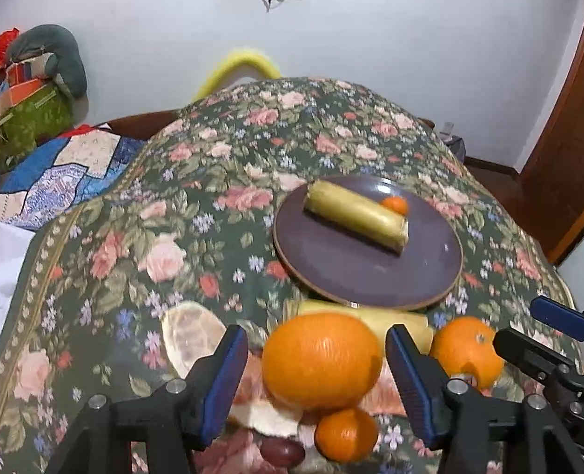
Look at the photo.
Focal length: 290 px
From the camera's point of view, is point x=467, y=58 or the dark red grape at x=281, y=451 farther away?
point x=467, y=58
If you measured from the camera, would the large orange at x=322, y=360 or point x=534, y=316 be closer?
large orange at x=322, y=360
How far does the small mandarin at x=346, y=434 lie from the point of view of this shot (cm)?
12.7
Please estimate how far the dark red grape at x=281, y=451 lies from the large orange at x=322, y=360. In cm, please.
6.9
Depth comparison between point x=344, y=38 and point x=393, y=420: which is farther?
point x=344, y=38
Judging from the image, how far is the small mandarin at x=346, y=434 from point x=393, y=420 (cm)?
5.1
Which is farther from the spot the photo was taken from, point x=493, y=202 or point x=346, y=127?
point x=346, y=127
Checking: how far is point x=418, y=246 from my camera right now (cm)?
28.1
